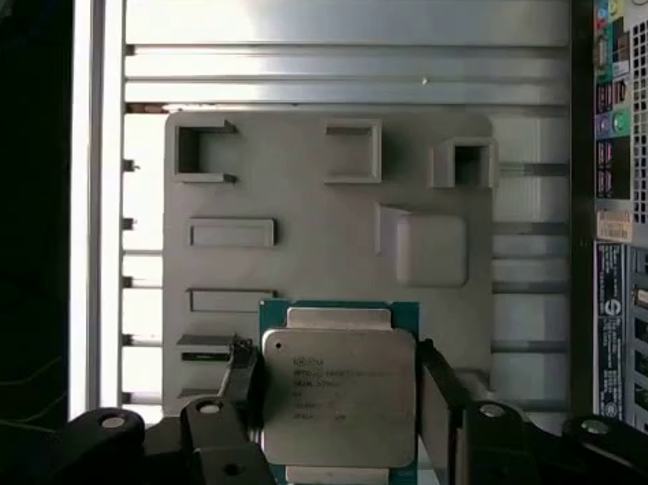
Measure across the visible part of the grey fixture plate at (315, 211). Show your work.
Actual size ≈ 21.6 cm
Opposite edges: (165, 261), (490, 259)
Size in pixels = √((490 - 165)² + (261 - 259)²) = 325 px
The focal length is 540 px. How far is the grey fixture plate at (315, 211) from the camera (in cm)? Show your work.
Depth = focal length · actual size / size in pixels = 540 · 21.6 / 325 = 35.9 cm
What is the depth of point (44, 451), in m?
0.091
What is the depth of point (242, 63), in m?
0.369
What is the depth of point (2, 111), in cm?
120.0
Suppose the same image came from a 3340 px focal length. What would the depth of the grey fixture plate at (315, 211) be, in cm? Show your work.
Depth = focal length · actual size / size in pixels = 3340 · 21.6 / 325 = 222.0 cm
